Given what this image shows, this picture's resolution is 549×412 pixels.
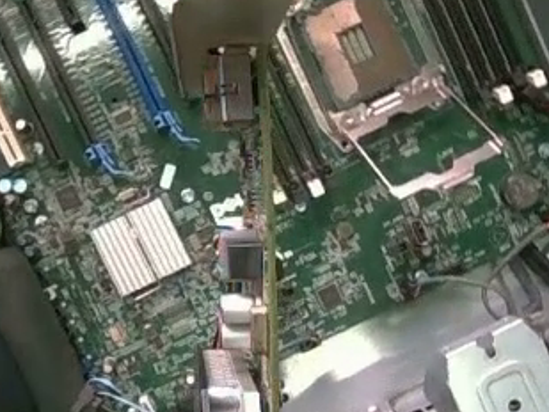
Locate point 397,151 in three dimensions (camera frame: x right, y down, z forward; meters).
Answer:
(0.068, -0.030, 0.406)

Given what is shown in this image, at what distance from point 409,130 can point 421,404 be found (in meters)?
0.16

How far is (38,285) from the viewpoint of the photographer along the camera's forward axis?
350 millimetres

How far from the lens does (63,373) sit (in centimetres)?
32.0

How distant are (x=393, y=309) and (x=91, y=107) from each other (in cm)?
20.9

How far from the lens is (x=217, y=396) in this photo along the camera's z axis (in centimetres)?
13.8

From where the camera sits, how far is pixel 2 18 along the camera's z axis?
377mm

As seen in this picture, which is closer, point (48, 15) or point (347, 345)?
point (48, 15)

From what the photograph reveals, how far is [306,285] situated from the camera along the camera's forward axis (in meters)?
0.40

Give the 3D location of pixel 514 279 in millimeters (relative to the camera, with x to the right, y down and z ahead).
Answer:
(141, 44, 432)

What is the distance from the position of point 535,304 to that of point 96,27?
0.30 meters

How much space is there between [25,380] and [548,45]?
324 mm

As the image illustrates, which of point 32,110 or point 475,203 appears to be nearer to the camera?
point 32,110

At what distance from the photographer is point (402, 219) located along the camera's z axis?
40.7 centimetres

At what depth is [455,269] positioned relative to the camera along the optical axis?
40.9 centimetres

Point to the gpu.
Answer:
(240,2)

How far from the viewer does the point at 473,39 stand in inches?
16.04
